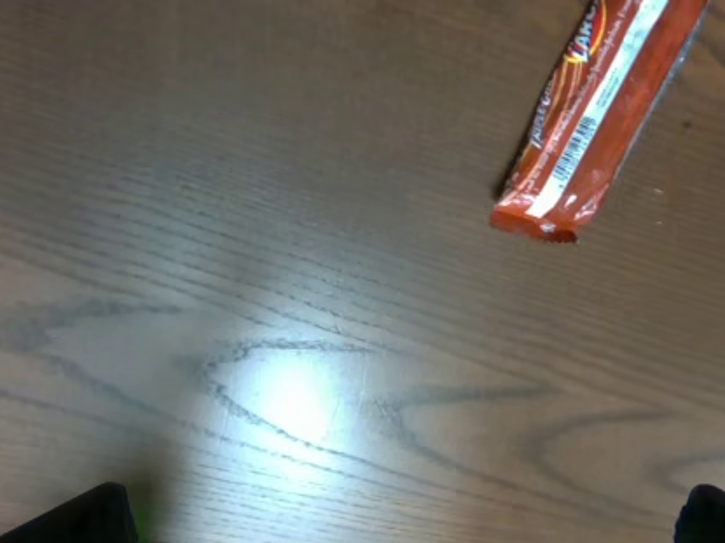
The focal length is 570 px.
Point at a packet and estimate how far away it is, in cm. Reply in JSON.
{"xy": [628, 49], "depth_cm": 25.3}
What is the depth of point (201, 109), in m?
0.265
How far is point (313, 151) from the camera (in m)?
0.278
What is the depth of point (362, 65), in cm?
26.5
